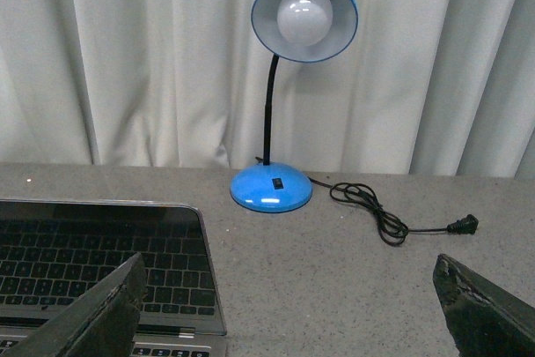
Along the tool's pointing axis, how far past the tip is the blue lamp in centimeters? Number only.
=> 33.0
Lateral offset direction of the blue lamp relative to the TCP: left or right?
=> right
Please report the up or down distance, in the wrist camera image, between the gripper's pointing line and the blue lamp. Report lengths in centimeters. Number only. Use signs: + is up.
=> 3.4
